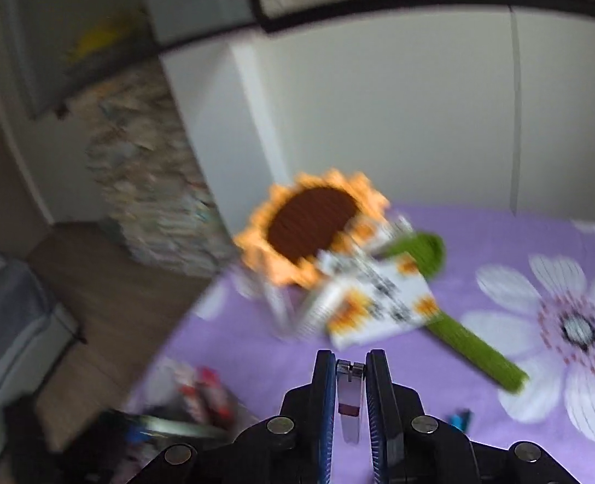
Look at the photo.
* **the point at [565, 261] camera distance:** 32 cm.
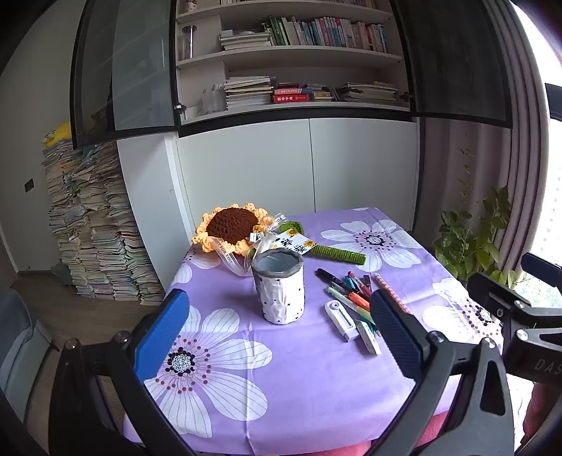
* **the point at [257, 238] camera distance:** 48 cm.
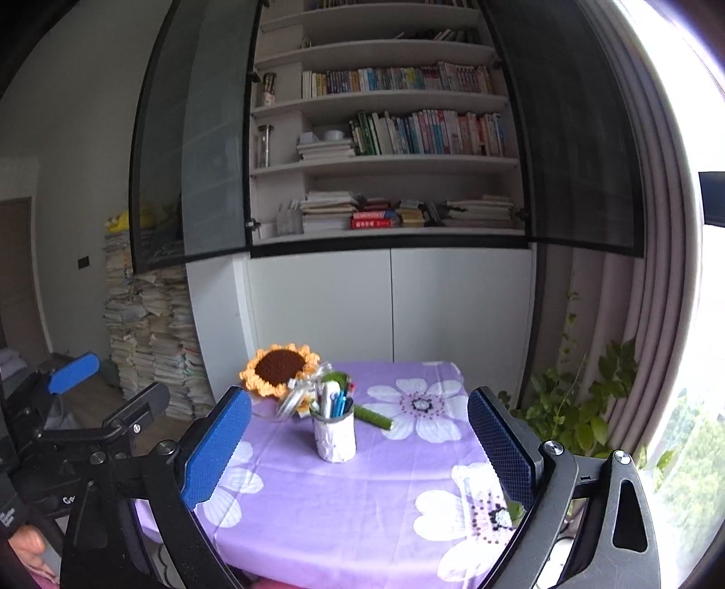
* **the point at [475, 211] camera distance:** 95 cm.
